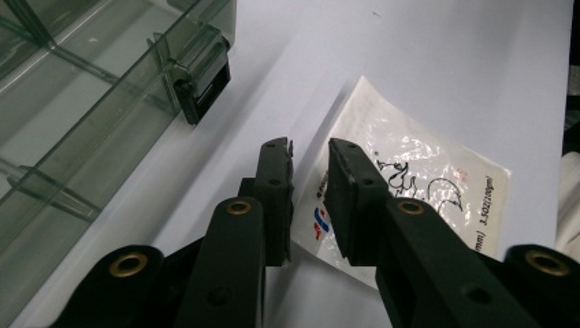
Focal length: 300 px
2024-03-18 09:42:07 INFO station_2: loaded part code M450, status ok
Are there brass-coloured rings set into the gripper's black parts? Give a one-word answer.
Yes
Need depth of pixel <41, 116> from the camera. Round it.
4 inches
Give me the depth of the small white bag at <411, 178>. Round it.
5 inches
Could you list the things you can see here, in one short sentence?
I can see a black two-fingered gripper, a flat packet with printing on it, and part of a see-through container on a pale surface.
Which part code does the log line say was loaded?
Part code M450
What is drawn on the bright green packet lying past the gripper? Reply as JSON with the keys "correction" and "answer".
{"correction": "The packet is white, not bright green", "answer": "Dark handwritten-looking squiggles"}
